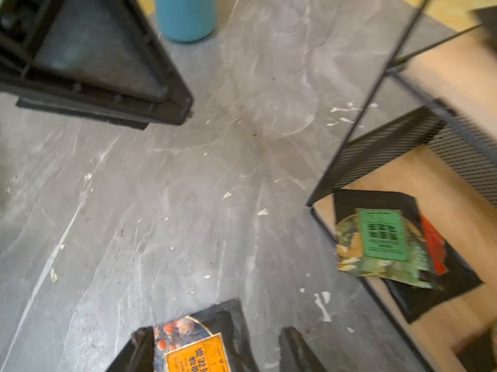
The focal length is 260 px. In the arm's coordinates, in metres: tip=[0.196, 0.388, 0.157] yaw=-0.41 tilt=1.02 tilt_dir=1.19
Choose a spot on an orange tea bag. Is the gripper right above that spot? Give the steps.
Orange tea bag: pixel (199, 369)
Going straight down, the gripper lands at: (222, 354)
Gap right in the image ≈ -0.019 m
Gap up in the image ≈ -0.009 m
Image right, in the arm's axes = (cos(yaw), sin(yaw)) = (cos(-0.41), sin(-0.41)) = (0.917, -0.399)
Image up, in the arm's axes = (-sin(yaw), cos(yaw)) = (0.399, 0.917)
Move = gap right × image right + gap up × image up = -0.019 × (0.917, -0.399) + (-0.009) × (0.399, 0.917) = (-0.021, -0.001) m
New position = tip + move = (0.196, 0.388) + (-0.021, -0.001) = (0.175, 0.387) m
Distance to move = √((-0.021)² + (-0.001)²) = 0.021 m
Lined up (within 0.02 m)? 0.021 ≥ 0.02, so no
